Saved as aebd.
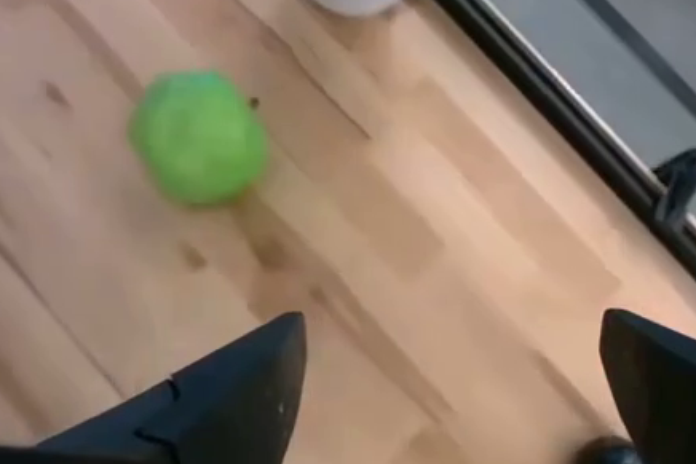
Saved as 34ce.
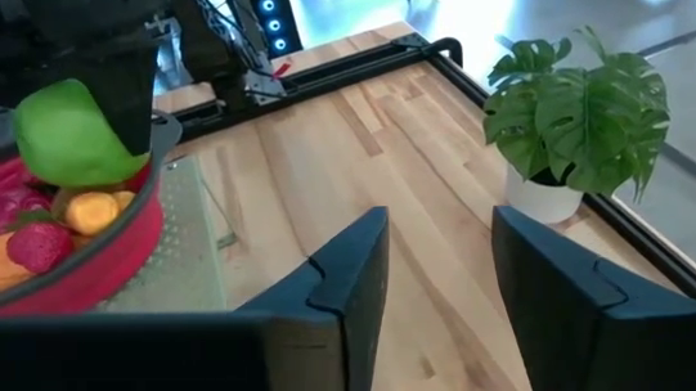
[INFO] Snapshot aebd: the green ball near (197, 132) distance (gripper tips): 9.2 inches
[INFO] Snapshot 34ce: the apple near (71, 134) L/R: left
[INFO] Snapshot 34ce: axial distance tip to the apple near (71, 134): 6.3 inches
